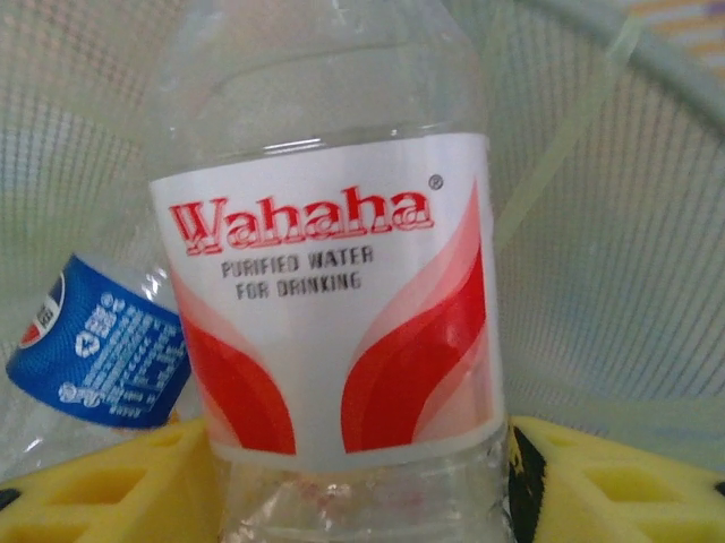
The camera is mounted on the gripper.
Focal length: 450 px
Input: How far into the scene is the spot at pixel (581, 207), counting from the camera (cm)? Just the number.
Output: 13.6
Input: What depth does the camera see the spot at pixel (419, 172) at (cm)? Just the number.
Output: 6.1
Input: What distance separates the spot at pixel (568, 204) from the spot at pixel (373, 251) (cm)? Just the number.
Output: 10.1
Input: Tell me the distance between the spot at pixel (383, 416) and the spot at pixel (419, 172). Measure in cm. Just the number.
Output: 3.6
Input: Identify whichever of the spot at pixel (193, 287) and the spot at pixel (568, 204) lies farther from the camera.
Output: spot at pixel (568, 204)
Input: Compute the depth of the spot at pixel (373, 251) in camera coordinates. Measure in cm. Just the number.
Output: 6.2
